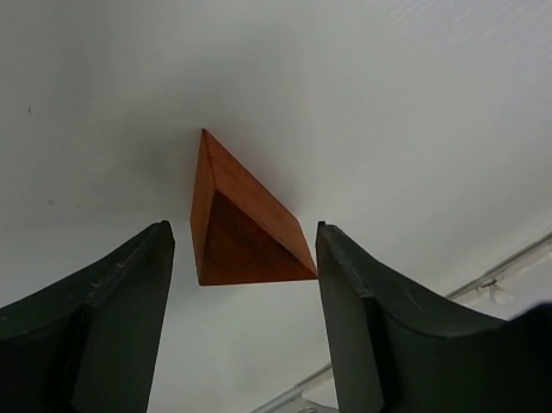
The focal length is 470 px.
How far into the scene is the red wedge at (241, 236), counting from the camera (inches)?
Answer:
5.4 in
Find the depth of pixel (85, 329). I need it in inches.
Answer:
3.2 in
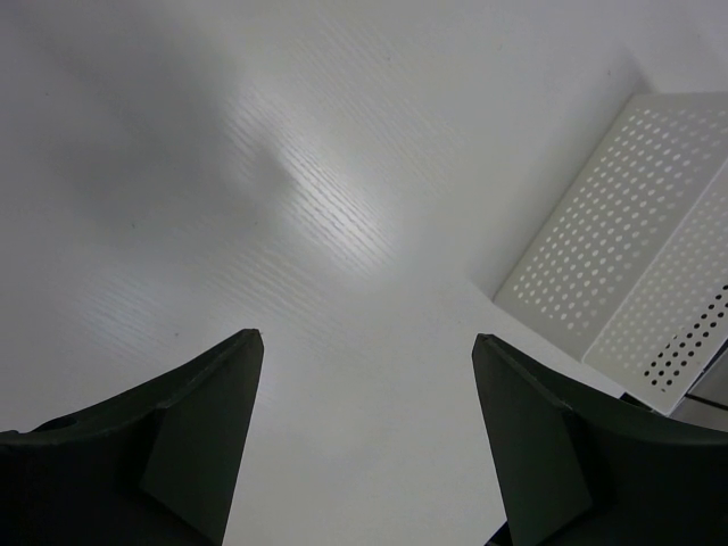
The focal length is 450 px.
How far into the scene is pixel (344, 383), counting from the camera (inches)?
Answer:
13.7 in
Find the depth of pixel (639, 87). I need it in inches.
Answer:
13.7 in
